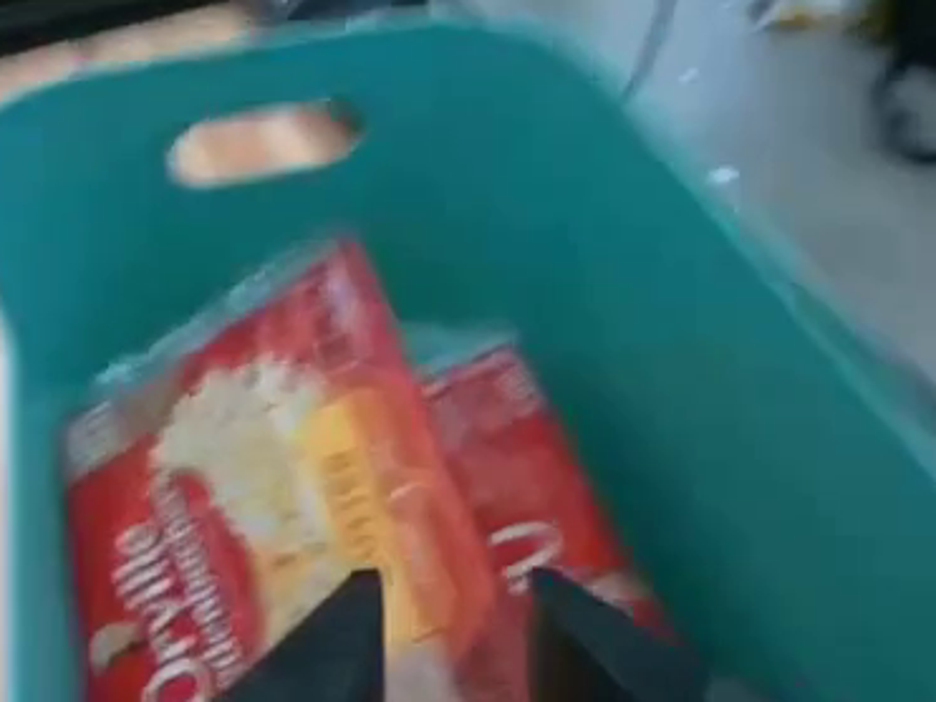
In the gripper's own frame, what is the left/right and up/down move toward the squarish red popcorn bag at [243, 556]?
1.8 in to the left, 1.3 in down
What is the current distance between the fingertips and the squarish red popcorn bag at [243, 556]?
3.7 in
